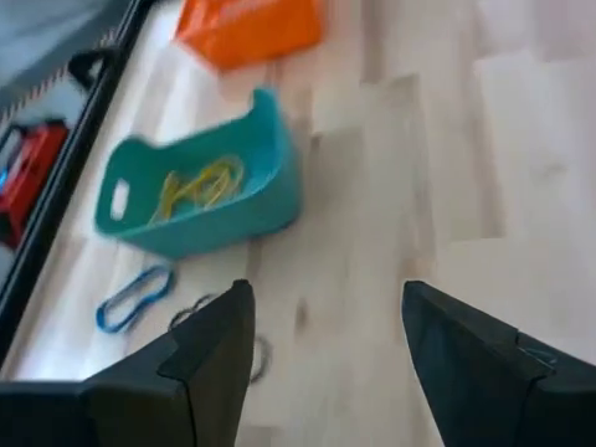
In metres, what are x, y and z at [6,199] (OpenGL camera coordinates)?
(-1.004, 0.083, -1.365)

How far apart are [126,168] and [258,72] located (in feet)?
0.55

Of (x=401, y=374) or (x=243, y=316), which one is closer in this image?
(x=243, y=316)

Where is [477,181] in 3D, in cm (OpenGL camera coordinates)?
(11.7, 2.7, -26.3)

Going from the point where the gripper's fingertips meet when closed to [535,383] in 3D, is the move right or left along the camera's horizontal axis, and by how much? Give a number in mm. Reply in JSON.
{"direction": "right", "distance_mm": 25}

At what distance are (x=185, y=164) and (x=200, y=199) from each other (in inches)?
1.38

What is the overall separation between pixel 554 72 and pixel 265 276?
0.816 ft

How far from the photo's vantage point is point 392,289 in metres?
0.25

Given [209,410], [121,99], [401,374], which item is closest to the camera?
[209,410]

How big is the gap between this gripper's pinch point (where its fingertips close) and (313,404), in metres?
0.15

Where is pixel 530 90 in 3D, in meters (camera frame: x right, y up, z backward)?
(0.163, 0.094, -0.282)

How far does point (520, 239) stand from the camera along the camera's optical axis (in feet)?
0.77

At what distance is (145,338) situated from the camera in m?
0.30

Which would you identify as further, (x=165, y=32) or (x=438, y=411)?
(x=165, y=32)

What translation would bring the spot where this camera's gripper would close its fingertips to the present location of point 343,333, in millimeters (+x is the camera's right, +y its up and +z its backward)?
(19, -47, -137)

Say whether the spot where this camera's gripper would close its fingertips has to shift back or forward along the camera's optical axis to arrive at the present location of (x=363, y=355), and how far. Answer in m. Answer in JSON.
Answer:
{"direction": "forward", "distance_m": 0.127}

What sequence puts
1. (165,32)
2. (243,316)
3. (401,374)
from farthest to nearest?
(165,32)
(401,374)
(243,316)

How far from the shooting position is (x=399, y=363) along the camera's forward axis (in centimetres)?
22.7

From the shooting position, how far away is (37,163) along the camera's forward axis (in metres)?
1.45

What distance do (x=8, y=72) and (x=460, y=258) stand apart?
380.2 cm

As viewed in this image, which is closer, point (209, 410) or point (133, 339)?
point (209, 410)

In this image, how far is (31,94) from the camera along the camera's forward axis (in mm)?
2670

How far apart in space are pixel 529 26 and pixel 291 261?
0.843ft

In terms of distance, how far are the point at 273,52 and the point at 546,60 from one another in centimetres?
24.3

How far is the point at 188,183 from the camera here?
356mm

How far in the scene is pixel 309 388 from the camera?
9.38 inches

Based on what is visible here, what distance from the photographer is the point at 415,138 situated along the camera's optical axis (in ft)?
0.98
